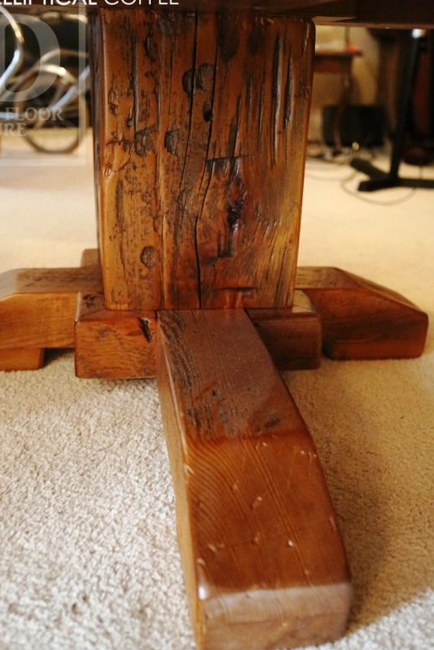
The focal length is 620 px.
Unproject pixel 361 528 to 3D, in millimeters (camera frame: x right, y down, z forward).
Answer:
(143, 201, 608)

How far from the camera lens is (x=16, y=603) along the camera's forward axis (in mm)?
506

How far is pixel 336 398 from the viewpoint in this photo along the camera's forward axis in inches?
33.6

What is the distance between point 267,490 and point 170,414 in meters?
0.15

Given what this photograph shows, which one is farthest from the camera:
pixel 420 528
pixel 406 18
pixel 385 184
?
pixel 385 184

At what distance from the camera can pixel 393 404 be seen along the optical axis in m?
0.85

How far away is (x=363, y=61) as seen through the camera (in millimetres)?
3314

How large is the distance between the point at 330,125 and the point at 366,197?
1186 mm

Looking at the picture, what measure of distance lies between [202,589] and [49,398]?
17.4 inches

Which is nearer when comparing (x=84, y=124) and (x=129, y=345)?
(x=129, y=345)

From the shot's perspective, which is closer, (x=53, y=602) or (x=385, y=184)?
(x=53, y=602)

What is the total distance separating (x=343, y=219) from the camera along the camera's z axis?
5.83 ft

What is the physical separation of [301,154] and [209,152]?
0.12 meters

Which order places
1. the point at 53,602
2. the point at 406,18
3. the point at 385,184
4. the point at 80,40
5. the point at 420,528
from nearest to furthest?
the point at 53,602
the point at 420,528
the point at 406,18
the point at 385,184
the point at 80,40

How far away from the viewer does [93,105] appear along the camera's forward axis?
1.01 metres

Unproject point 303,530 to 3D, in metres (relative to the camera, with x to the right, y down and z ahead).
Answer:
(0.07, 0.17, 0.50)

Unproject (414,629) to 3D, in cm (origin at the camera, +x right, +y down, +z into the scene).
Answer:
(16, 24, 50)

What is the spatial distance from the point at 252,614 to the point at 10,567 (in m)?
0.23

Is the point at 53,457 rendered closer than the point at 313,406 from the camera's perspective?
Yes

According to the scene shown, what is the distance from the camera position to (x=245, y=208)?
0.79 metres

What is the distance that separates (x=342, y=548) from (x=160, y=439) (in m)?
0.30

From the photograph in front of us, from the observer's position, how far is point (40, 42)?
277 cm

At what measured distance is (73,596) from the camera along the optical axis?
514 millimetres
